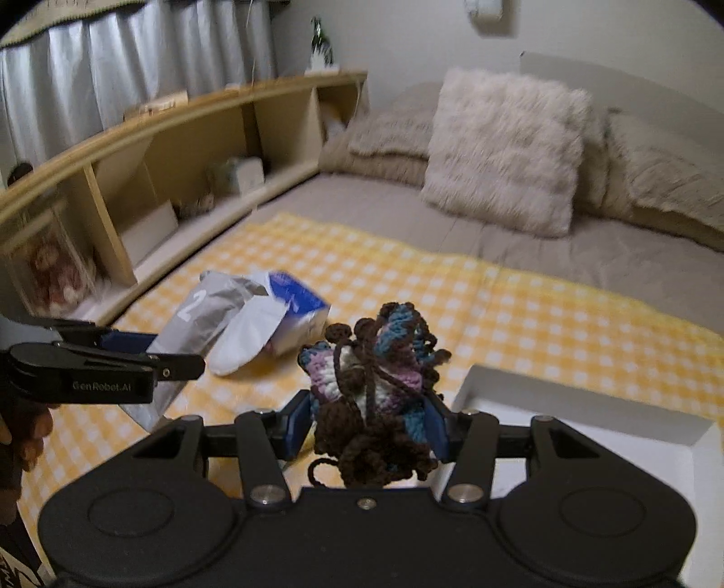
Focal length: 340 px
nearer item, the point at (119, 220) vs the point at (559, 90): The point at (559, 90).
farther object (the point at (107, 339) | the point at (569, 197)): The point at (569, 197).
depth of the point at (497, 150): 584 mm.
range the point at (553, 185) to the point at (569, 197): 51 mm.
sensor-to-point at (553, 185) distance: 552 mm.
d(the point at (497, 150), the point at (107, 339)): 688 mm.
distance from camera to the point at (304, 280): 530 mm.
